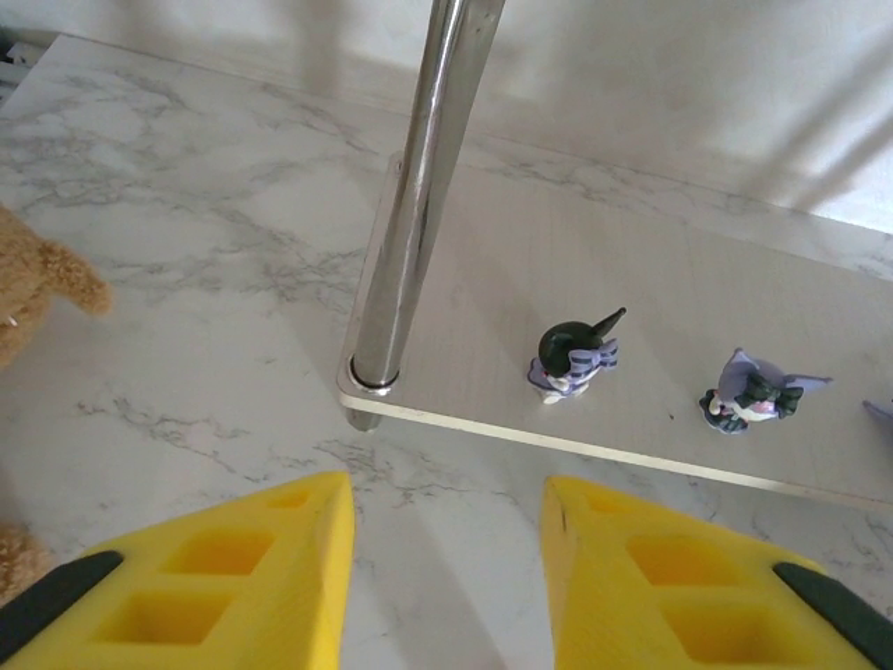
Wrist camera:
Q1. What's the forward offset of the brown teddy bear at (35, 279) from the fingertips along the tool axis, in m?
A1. The brown teddy bear at (35, 279): 0.195 metres.

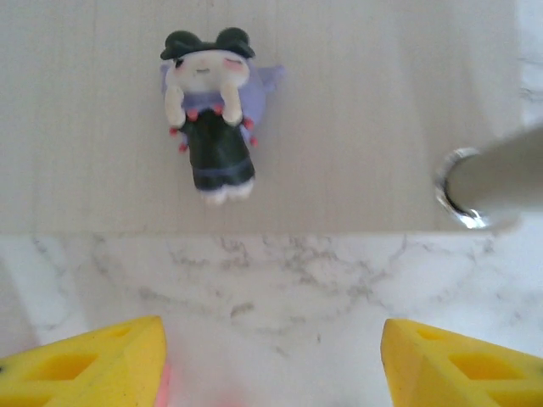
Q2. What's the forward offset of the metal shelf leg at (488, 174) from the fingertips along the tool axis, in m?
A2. The metal shelf leg at (488, 174): 0.031 metres.

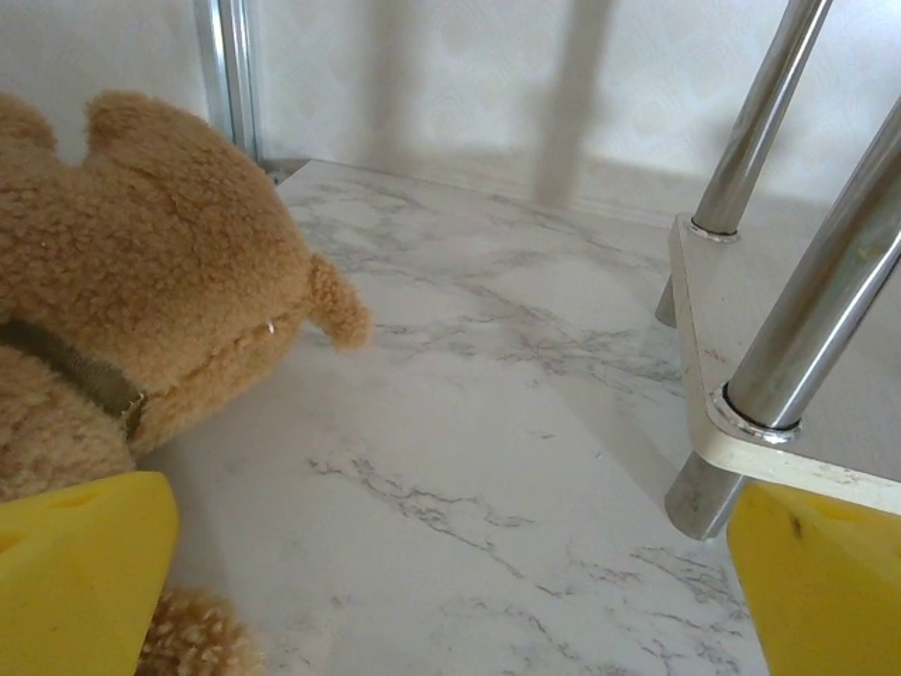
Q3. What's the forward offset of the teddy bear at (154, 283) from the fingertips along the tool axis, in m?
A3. The teddy bear at (154, 283): 0.096 metres.

